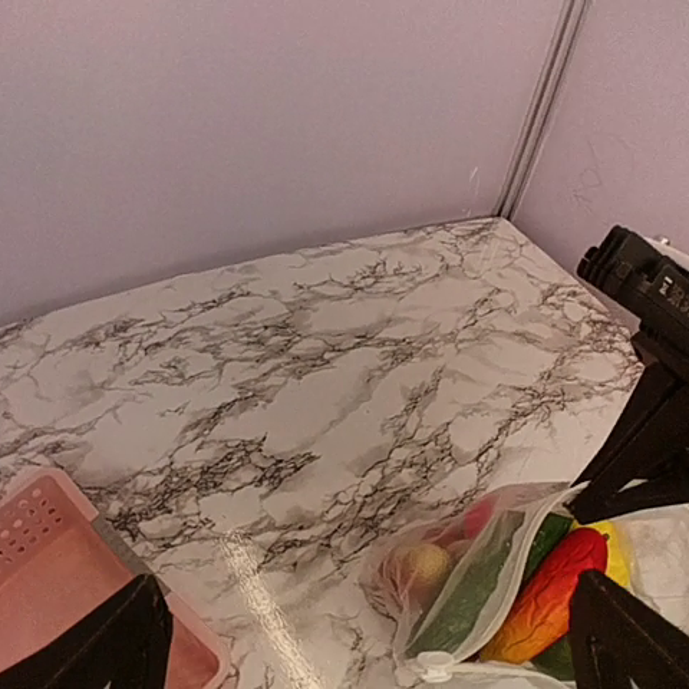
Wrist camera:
(1) In this picture, how far from the camera is the bag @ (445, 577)? (Unit: inches) Round it.
Solution: Approximately 10 inches.
(2) In the left-right direction, how far is the bag from the fingers? (Unit: inches) Round it.
Solution: 2 inches right.
